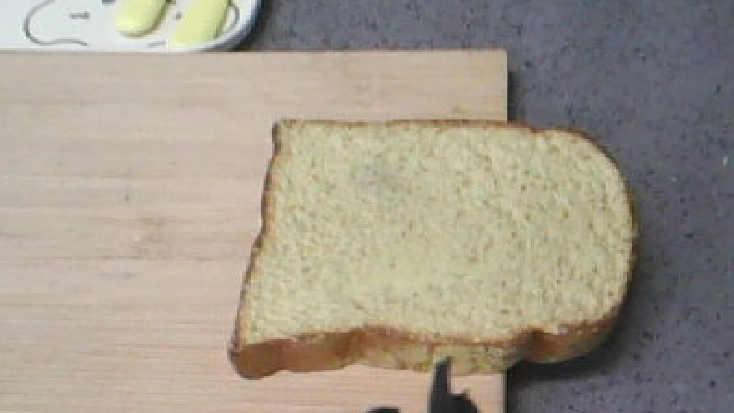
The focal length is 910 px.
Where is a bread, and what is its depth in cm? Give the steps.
Pixel: (422, 241)
Opposite edges: (254, 249), (635, 249)
Size in the image = 635 - 254 = 381 px
Actual size ≈ 13.9 cm
Depth = focal length × actual size / size in the image = 910 × 13.9 / 381 = 33.2 cm
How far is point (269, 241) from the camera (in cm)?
34.1
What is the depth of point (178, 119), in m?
0.409
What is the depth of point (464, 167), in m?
0.358
